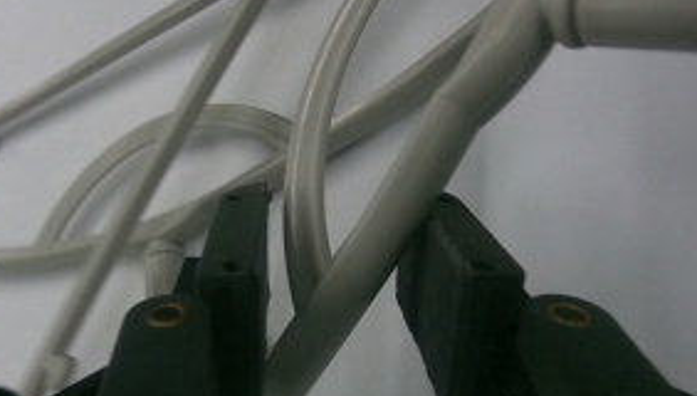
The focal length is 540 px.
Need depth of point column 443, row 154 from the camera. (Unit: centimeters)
8.6
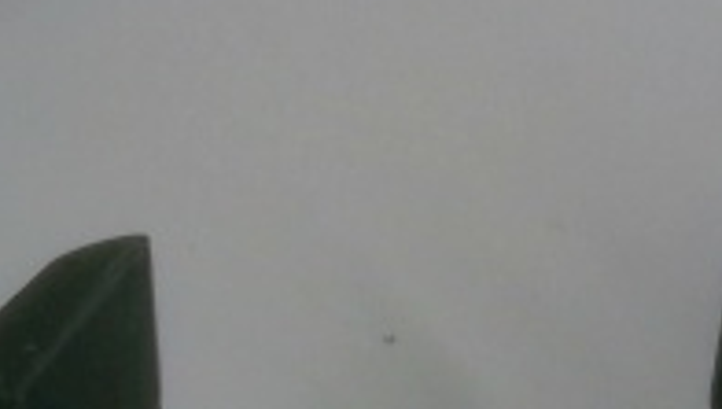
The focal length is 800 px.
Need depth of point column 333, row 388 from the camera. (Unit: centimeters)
19.0
